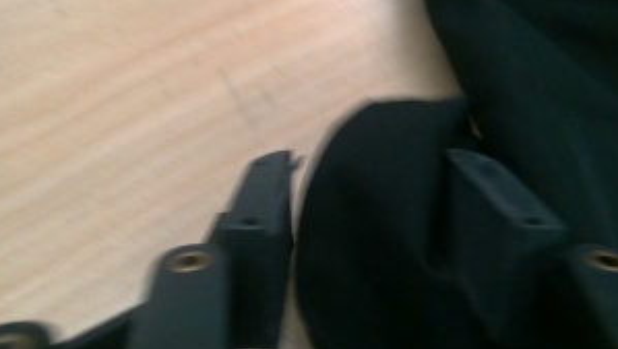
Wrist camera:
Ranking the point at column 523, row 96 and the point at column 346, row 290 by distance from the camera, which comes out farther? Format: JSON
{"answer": "point at column 523, row 96"}
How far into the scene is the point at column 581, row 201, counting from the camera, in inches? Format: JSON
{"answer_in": 4}
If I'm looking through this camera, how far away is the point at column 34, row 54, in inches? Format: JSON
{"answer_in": 6}
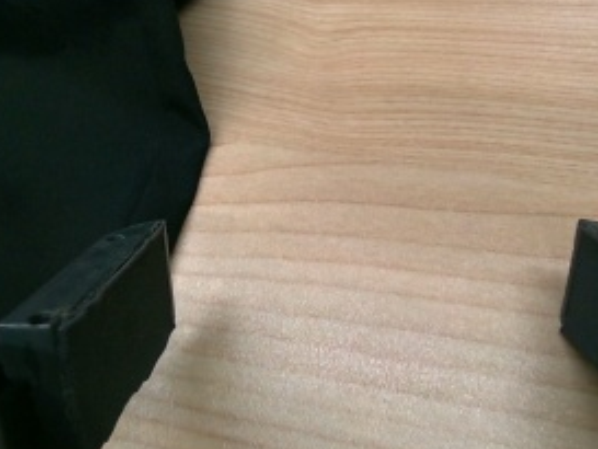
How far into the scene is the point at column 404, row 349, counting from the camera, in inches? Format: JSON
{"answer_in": 4}
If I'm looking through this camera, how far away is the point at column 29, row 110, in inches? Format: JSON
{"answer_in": 6}
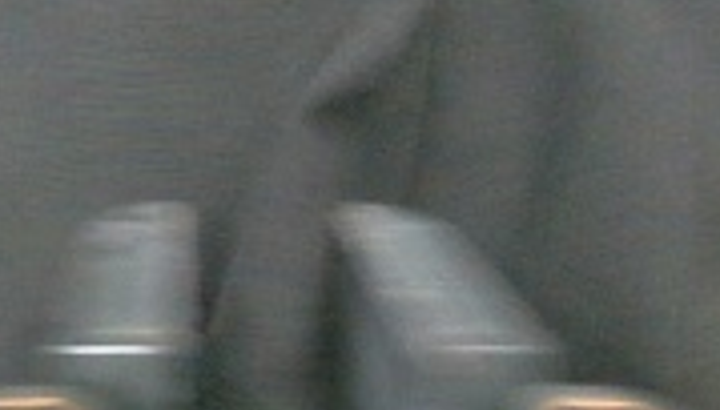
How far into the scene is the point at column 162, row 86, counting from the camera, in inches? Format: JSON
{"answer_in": 6}
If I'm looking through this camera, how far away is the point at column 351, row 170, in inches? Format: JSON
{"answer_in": 6}
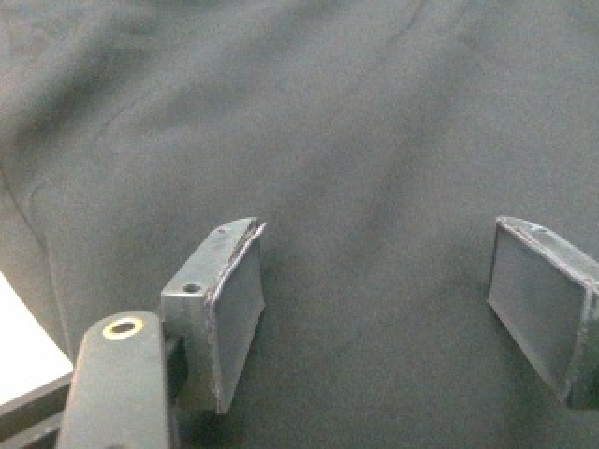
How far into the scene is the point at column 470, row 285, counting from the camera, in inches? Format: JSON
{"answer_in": 4}
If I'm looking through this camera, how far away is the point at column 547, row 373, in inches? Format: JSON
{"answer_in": 3}
